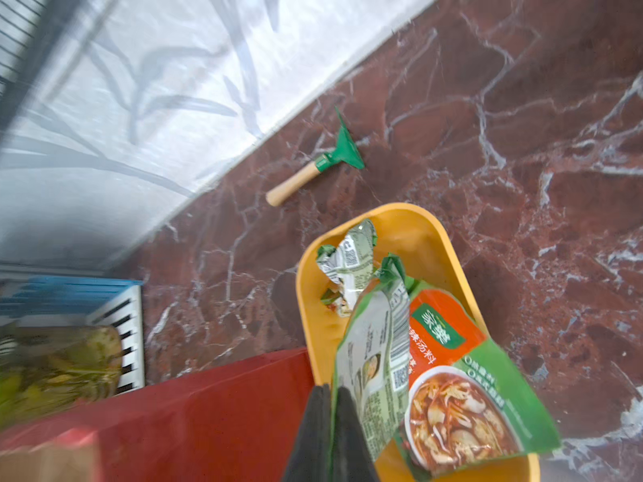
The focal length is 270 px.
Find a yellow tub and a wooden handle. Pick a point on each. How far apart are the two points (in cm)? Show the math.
Yellow tub: at (413, 236), depth ≈ 30.4 cm
Wooden handle: at (287, 188), depth ≈ 39.2 cm
Gap in the image plane ≈ 16.9 cm
Depth gap = 39.2 - 30.4 = 8.8 cm
Straight-line distance = √(gap in the image plane² + depth gap²) = √(16.9² + 8.8²) = 19.1 cm
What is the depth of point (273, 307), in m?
0.40
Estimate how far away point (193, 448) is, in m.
0.15
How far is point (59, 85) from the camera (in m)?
0.34
